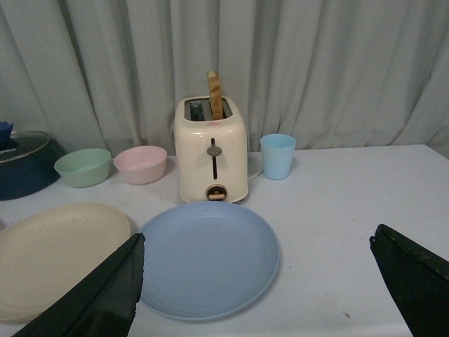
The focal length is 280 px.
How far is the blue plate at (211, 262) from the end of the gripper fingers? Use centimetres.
34.5 cm away.
